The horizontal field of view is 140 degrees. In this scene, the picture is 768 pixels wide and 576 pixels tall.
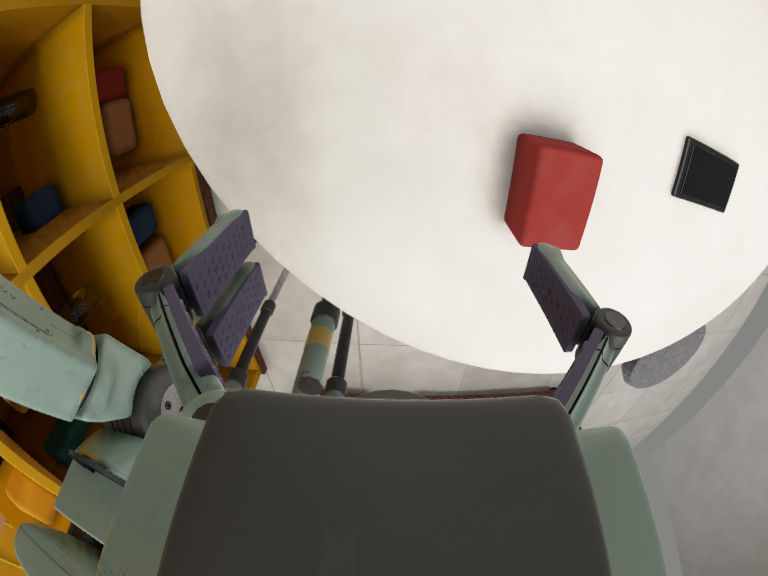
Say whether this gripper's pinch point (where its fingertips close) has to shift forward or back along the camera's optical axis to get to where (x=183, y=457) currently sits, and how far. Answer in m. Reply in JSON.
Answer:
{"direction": "back", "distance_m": 0.096}

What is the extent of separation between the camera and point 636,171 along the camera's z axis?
0.266m

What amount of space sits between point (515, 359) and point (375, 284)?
0.261m

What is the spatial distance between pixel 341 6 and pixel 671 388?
3.488 m

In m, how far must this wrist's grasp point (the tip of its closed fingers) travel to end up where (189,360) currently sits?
0.093

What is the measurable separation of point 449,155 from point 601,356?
25.6cm

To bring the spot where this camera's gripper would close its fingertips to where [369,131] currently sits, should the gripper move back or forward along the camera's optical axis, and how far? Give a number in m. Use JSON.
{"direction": "forward", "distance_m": 0.140}

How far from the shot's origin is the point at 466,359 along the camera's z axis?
18.13 inches

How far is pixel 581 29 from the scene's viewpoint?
186mm

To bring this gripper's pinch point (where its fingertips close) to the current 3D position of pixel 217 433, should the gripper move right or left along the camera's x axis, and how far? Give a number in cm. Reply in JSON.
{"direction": "left", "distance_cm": 1.6}

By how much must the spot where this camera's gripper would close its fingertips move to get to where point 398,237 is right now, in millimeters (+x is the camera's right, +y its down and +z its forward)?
(12, -41, 209)

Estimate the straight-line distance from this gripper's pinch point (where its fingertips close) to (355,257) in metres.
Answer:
0.231

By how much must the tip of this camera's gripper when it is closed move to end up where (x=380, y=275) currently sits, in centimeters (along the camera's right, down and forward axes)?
(-0.8, -0.1, 24.1)

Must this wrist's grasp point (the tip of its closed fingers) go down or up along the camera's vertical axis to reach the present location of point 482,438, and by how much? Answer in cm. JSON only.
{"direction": "down", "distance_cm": 2.5}

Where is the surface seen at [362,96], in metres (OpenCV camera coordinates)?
(-0.020, -0.176, 0.251)

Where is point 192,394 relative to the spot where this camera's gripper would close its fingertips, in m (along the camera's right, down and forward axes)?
(-0.043, 0.036, -0.078)

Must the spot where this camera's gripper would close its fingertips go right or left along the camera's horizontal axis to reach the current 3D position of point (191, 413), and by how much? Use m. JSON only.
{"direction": "left", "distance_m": 0.038}

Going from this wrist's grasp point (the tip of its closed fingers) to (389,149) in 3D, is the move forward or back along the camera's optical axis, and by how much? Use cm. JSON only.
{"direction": "forward", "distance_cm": 15.0}

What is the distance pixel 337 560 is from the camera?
1.3cm

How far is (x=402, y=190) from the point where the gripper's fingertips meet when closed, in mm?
196
